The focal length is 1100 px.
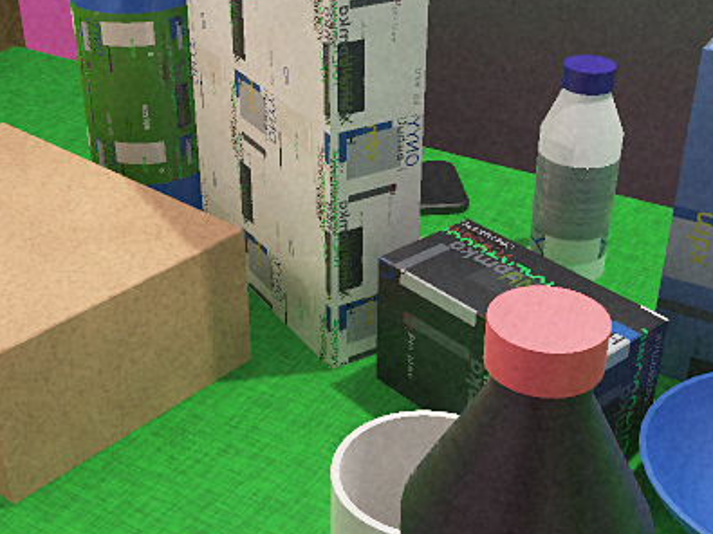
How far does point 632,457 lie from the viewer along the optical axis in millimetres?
537

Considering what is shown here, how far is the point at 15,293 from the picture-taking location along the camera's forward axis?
1.673 ft

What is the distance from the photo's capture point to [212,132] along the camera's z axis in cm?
65.6

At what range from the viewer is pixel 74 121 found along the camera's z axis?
0.89 m

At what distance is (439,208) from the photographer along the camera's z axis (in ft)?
2.47

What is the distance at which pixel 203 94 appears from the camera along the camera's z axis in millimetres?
653

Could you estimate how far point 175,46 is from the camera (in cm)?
66.8

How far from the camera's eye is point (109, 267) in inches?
20.88
